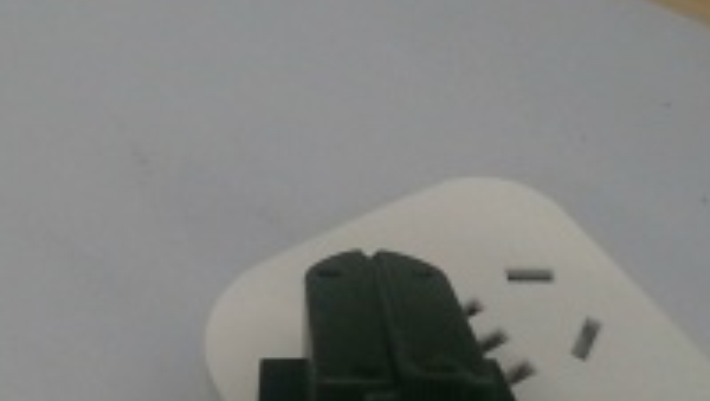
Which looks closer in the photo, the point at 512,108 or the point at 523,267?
the point at 523,267

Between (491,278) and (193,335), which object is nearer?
(491,278)

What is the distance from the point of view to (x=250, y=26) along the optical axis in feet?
0.714

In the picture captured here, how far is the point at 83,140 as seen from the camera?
0.185 m

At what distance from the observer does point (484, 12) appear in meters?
0.226

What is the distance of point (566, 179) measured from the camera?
187mm

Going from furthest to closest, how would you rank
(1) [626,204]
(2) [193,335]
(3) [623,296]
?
(1) [626,204] → (2) [193,335] → (3) [623,296]

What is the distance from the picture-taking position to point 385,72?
208mm

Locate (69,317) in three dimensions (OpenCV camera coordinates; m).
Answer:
(-0.059, 0.024, 0.152)

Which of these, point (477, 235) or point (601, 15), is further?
point (601, 15)

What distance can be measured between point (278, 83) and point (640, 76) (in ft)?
0.310

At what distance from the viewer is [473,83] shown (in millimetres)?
207

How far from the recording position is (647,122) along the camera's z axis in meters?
0.201

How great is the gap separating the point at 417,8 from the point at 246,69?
0.176 ft

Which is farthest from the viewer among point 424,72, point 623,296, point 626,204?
point 424,72

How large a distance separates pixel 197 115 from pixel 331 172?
38 millimetres

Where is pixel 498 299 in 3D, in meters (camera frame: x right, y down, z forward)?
(0.023, 0.016, 0.124)

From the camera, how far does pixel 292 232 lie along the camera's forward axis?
17.1cm

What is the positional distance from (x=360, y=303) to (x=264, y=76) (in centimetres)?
13.5

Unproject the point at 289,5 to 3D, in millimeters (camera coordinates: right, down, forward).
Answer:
(-19, -55, 225)

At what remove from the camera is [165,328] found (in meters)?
0.153

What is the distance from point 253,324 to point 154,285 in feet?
0.161

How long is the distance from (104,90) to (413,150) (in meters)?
0.081
